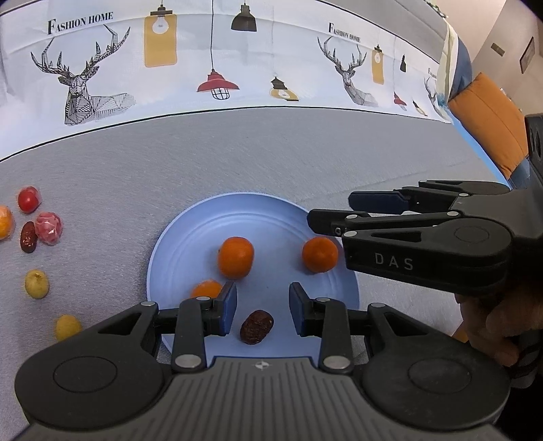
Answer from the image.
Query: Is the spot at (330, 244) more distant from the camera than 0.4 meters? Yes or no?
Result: No.
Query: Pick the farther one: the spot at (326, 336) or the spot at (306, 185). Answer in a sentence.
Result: Of the spot at (326, 336) and the spot at (306, 185), the more remote from the camera is the spot at (306, 185).
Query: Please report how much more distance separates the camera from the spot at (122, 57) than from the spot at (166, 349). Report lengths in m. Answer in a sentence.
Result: The depth offset of the spot at (122, 57) relative to the spot at (166, 349) is 0.143 meters.
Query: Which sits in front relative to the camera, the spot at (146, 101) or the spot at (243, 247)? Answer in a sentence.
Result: From the camera's viewpoint, the closer of the spot at (146, 101) and the spot at (243, 247) is the spot at (243, 247).
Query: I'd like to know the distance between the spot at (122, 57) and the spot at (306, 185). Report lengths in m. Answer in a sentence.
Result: Measured point to point, the spot at (122, 57) and the spot at (306, 185) are 0.386 meters apart.
